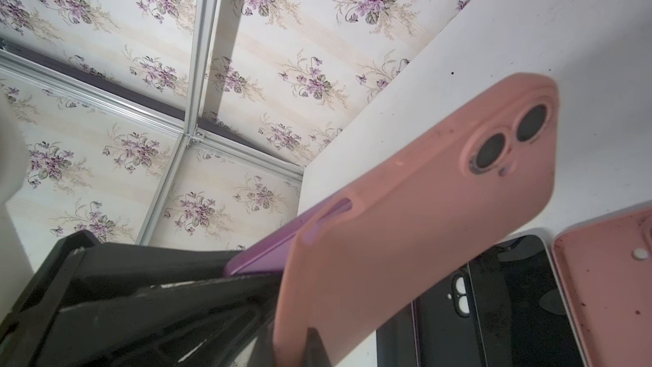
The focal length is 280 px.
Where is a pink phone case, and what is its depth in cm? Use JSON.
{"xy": [426, 211], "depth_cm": 11.2}
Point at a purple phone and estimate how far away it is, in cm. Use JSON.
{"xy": [264, 258], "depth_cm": 10.9}
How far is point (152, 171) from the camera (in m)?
0.804
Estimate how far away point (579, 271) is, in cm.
21.0
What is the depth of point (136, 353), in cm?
9.2
